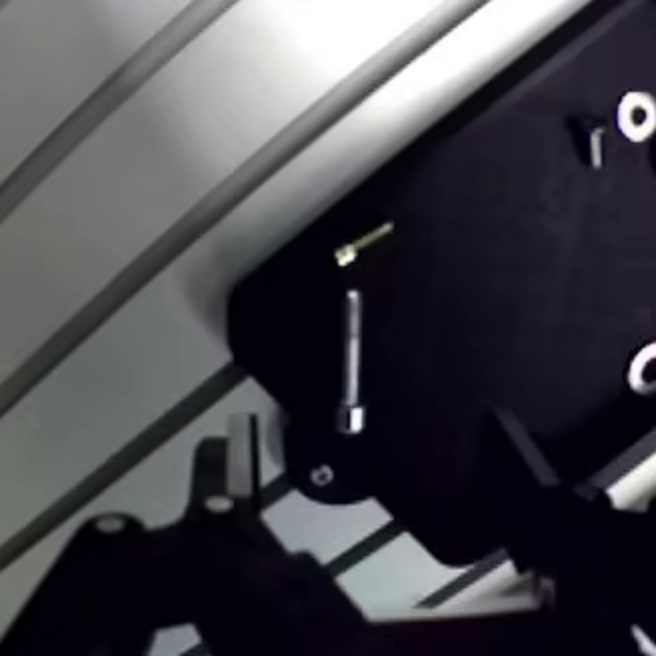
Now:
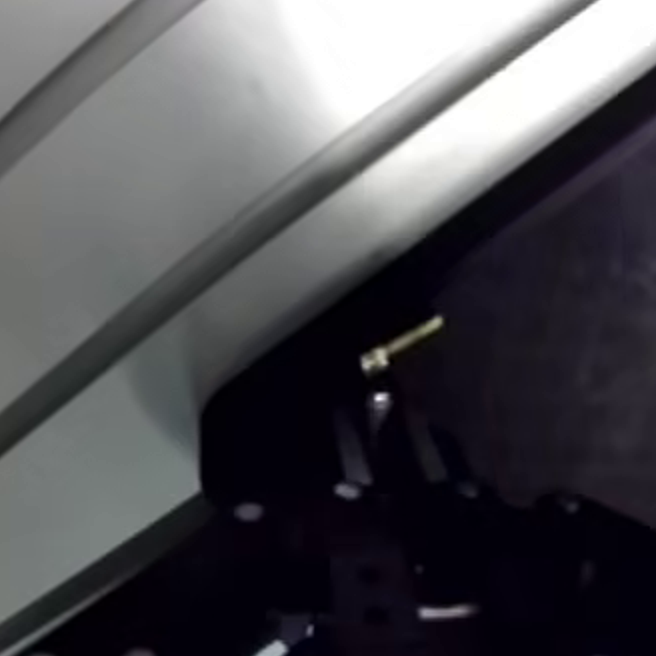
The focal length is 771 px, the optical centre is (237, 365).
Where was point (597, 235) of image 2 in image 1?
[502, 163]
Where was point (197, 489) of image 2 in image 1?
[228, 358]
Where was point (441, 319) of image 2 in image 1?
[391, 223]
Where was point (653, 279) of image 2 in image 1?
[551, 194]
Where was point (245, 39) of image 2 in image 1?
[246, 40]
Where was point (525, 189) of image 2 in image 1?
[444, 132]
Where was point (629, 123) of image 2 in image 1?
[517, 82]
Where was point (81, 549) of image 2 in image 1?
[140, 414]
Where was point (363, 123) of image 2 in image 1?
[329, 93]
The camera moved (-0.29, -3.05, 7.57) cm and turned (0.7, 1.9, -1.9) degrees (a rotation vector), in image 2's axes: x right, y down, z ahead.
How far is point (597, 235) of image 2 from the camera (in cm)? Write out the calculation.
In image 1: (502, 163)
Lens distortion: too large to triangulate
Estimated depth ≈ 16.5 cm
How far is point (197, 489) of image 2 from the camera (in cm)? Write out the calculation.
In image 1: (228, 358)
Lens distortion: small
With the camera's turn undone = (228, 358) rotated by (-0.7, -1.9, 1.9) degrees = (202, 367)
Disparity in y = 367 − 489 = -122 px
Pixels from centre = 367 − 365 = 2 px
Depth = (focal length × move down − pixels from centre × move ahead) ÷ disparity = (771 × (-3.05) − 2 × 7.57) ÷ (-122) = (-2351.55 − 15.14) ÷ (-122) = -2366.69 ÷ (-122) = 19.4 cm
